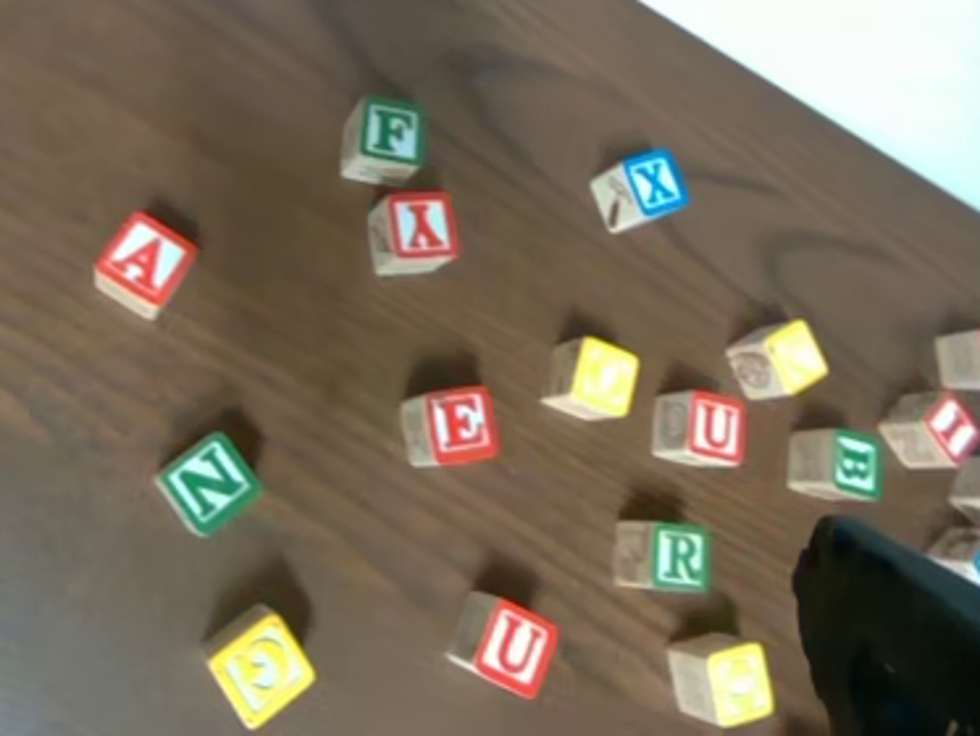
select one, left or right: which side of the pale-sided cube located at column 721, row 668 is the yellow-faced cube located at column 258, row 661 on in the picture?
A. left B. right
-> A. left
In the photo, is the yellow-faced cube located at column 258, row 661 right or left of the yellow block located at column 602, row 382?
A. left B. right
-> A. left
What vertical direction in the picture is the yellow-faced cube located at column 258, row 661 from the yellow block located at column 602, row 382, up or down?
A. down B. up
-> A. down
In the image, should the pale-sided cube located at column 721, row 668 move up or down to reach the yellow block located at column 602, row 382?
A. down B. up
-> B. up
